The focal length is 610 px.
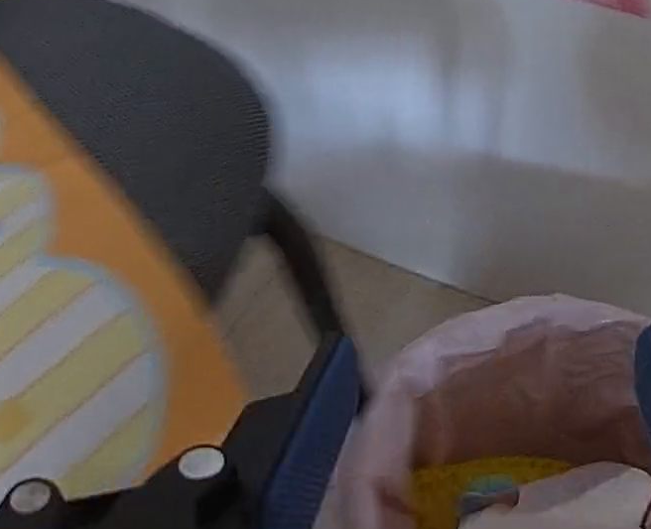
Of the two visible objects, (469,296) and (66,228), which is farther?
(469,296)

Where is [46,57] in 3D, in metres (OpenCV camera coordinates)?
(-0.151, -0.098, 0.281)

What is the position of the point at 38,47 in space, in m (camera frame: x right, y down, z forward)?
(-0.162, -0.107, 0.291)

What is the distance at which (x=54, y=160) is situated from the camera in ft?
0.741

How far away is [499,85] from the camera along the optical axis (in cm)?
52.2

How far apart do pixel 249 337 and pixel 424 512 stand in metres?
0.375

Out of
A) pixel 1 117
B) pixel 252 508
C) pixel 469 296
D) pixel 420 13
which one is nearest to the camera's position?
pixel 252 508

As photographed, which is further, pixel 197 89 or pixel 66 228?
pixel 197 89

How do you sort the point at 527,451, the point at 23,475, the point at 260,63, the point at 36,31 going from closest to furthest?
the point at 23,475
the point at 36,31
the point at 527,451
the point at 260,63

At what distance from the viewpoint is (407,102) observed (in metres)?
0.596

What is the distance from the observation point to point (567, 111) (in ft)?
1.641

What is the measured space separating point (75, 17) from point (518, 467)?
42.7 cm

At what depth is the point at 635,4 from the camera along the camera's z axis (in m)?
0.397

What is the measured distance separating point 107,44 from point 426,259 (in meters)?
0.539

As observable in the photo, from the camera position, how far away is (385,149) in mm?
657

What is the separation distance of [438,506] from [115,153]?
32.9cm

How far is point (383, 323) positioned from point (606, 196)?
0.315 m

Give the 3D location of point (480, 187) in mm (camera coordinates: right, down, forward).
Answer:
(162, -81, 622)

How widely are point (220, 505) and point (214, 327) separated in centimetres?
13.0

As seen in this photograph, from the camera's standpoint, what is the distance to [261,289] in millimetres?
789

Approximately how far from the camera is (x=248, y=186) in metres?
0.232

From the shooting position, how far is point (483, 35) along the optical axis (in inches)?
19.48

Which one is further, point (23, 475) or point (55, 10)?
point (55, 10)
